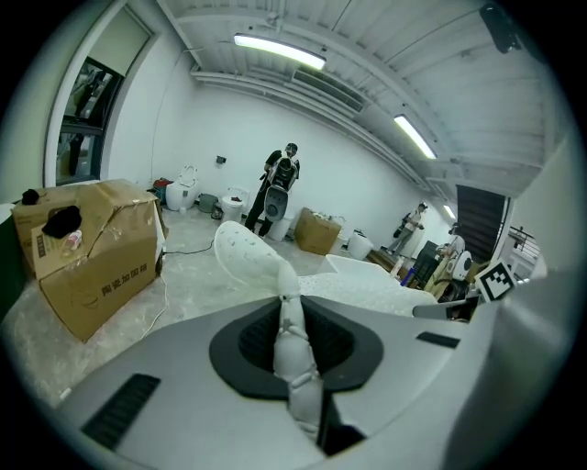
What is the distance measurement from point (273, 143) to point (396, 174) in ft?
11.042

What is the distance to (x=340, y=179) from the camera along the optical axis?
294.3cm

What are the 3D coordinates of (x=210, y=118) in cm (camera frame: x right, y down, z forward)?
(-156.9, -217.7, 200.7)

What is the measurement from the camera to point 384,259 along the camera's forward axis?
3.069 meters

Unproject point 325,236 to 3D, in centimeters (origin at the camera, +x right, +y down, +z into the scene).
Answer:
(59.7, 9.5, 241.4)

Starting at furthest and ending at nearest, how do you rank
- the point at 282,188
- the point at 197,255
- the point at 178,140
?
the point at 178,140 > the point at 282,188 > the point at 197,255

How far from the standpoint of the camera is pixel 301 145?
253.6cm

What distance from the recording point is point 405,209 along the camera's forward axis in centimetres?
365.5

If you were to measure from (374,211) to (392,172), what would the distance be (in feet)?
3.964

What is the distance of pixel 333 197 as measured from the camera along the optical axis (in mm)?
3070

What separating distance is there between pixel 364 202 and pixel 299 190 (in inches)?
69.02

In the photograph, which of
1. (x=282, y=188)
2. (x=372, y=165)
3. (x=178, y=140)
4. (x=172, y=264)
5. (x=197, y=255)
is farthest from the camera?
(x=372, y=165)

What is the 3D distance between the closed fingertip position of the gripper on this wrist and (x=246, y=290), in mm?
1215

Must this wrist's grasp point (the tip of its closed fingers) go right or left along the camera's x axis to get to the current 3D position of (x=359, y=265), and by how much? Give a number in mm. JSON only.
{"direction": "right", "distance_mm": 600}

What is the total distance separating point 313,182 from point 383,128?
194.5 centimetres

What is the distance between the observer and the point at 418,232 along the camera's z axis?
3.907 m

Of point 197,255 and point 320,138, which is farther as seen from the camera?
point 320,138

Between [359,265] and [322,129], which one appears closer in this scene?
[359,265]

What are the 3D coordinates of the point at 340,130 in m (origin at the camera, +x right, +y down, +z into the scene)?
(1.046, -2.133, 2.471)

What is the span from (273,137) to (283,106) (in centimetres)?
67.7

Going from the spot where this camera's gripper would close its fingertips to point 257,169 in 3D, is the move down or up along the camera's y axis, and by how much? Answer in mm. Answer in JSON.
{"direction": "up", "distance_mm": 1276}

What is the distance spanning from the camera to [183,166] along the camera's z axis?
222.4 cm

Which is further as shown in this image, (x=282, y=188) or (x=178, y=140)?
(x=178, y=140)

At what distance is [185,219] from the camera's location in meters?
1.869

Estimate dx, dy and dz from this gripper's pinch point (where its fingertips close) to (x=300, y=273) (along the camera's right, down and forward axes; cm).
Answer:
(10.6, 49.2, 163.2)

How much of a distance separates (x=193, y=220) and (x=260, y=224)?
1192 millimetres

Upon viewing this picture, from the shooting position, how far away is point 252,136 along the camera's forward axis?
231.2 cm
